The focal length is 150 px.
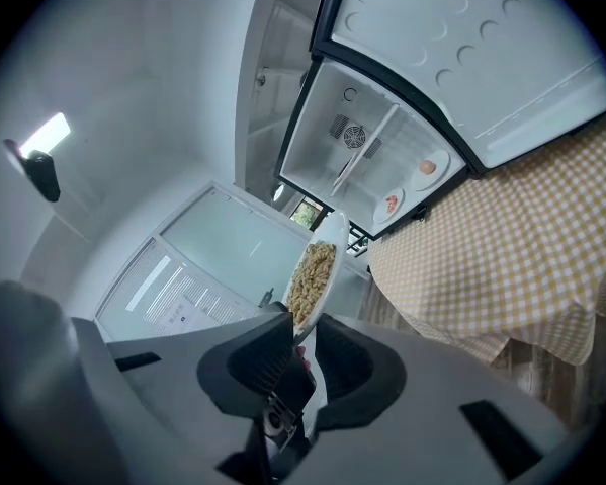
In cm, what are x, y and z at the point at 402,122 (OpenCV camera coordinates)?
(33.2, -40.1, 37.6)

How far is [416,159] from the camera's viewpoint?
442 millimetres

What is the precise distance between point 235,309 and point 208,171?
1817 millimetres

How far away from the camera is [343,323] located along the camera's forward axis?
9.0cm

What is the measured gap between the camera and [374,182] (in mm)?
591

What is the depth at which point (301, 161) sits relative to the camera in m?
0.56

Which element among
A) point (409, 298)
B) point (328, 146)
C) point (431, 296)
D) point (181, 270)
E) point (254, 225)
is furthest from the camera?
point (254, 225)

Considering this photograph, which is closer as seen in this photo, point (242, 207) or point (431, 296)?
point (431, 296)

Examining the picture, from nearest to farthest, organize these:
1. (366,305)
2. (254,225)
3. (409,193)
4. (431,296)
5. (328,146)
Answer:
(431,296), (409,193), (328,146), (366,305), (254,225)

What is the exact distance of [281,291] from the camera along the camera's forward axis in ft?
4.87

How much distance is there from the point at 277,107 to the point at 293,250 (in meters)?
3.68

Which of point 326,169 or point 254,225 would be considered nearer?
point 326,169

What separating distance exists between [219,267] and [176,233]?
2.104 ft

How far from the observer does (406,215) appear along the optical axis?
16.87 inches

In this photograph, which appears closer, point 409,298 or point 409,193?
point 409,298

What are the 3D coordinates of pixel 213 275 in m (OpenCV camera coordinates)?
(-0.852, 0.324, 1.336)

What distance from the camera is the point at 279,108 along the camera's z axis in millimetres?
3055

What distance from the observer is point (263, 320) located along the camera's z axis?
89 mm

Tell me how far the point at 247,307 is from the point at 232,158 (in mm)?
1643

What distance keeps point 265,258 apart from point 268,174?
3.52 m

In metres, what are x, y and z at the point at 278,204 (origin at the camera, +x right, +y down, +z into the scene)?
(-0.693, -1.097, 4.253)

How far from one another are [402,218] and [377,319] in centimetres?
119.0

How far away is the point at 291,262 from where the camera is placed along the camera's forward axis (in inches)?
65.34
